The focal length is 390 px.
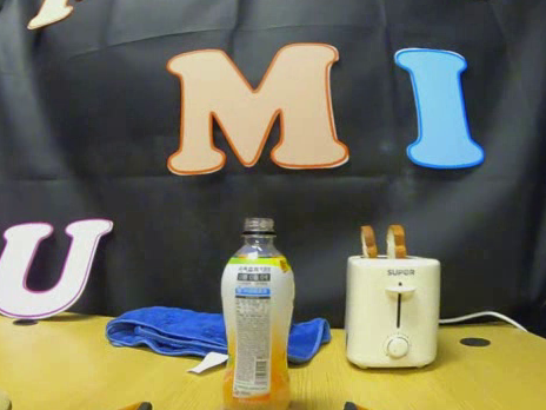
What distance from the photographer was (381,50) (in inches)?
29.84

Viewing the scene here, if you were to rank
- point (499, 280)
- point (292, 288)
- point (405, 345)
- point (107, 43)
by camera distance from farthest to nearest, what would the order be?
point (107, 43) → point (499, 280) → point (405, 345) → point (292, 288)

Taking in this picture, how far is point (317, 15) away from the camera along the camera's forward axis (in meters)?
0.801

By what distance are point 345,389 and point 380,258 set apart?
224 mm

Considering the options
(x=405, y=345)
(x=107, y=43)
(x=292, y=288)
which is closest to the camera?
(x=292, y=288)

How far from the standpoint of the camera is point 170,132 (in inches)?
31.82

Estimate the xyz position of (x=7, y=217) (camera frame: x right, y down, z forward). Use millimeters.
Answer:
(-692, 14, 809)

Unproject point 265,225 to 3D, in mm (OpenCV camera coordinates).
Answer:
(-7, 20, 329)

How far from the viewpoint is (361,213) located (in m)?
0.734

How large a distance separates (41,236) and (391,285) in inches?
30.90

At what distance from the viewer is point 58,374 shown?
401mm

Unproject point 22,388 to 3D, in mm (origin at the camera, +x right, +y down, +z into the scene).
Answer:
(-308, 243, 332)

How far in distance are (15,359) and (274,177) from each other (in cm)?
62.2

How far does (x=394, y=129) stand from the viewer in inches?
28.90

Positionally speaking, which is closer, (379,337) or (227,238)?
(379,337)

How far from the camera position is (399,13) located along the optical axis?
759mm

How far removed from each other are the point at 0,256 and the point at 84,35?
0.717 m

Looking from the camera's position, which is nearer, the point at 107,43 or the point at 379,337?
the point at 379,337

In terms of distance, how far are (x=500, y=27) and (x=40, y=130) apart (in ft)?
3.918

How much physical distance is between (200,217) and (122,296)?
11.04 inches

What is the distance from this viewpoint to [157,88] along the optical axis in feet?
2.695

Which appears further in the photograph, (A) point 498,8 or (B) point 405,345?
(A) point 498,8

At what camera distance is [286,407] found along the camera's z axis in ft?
1.034
